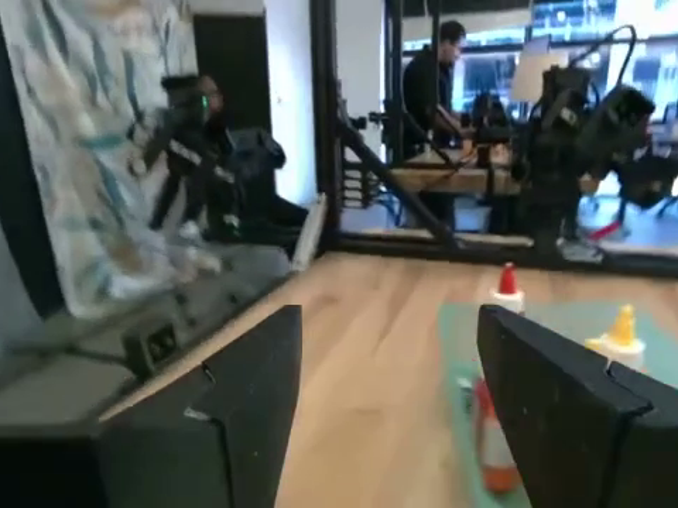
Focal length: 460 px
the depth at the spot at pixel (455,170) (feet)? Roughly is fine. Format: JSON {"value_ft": 6}
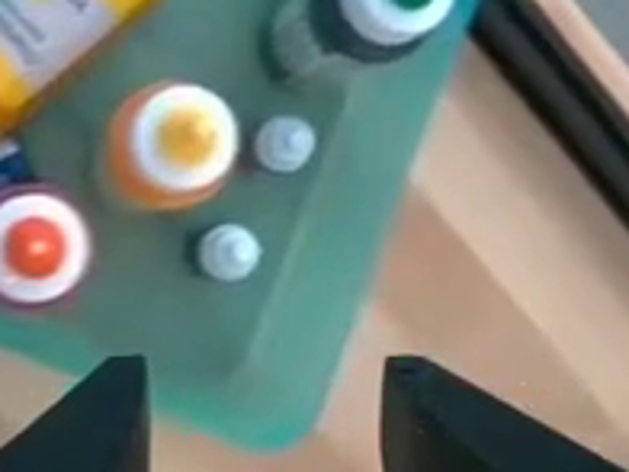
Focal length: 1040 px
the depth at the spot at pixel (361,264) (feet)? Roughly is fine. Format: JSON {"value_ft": 1}
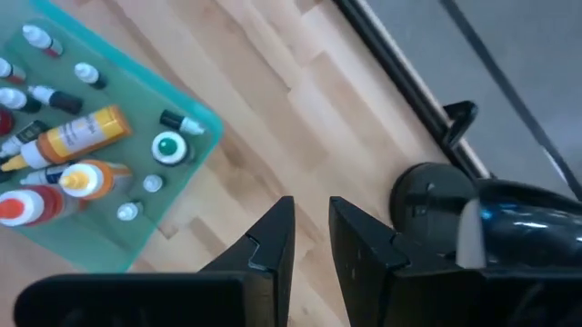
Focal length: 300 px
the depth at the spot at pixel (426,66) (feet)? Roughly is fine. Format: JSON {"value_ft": 5}
